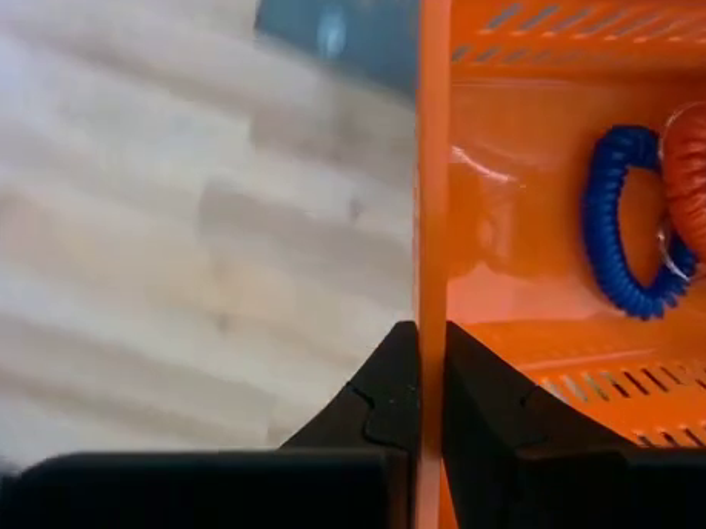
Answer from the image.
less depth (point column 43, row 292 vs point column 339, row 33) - point column 339, row 33
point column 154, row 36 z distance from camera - 28.7 cm
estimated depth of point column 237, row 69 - 28.9 cm
